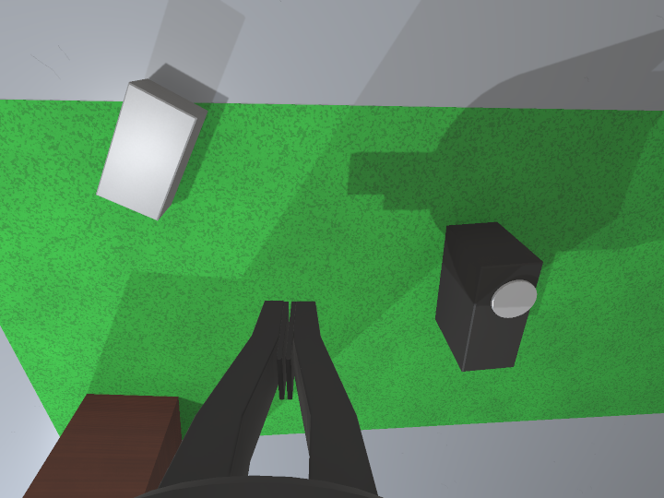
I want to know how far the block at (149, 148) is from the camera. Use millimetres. 179 millimetres
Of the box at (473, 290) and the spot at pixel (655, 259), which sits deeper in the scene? The spot at pixel (655, 259)
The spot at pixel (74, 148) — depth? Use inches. 7.9 inches
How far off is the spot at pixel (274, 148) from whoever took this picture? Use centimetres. 20.8 centimetres
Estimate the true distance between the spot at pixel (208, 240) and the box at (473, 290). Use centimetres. 16.5 centimetres
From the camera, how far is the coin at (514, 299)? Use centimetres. 20.3 centimetres
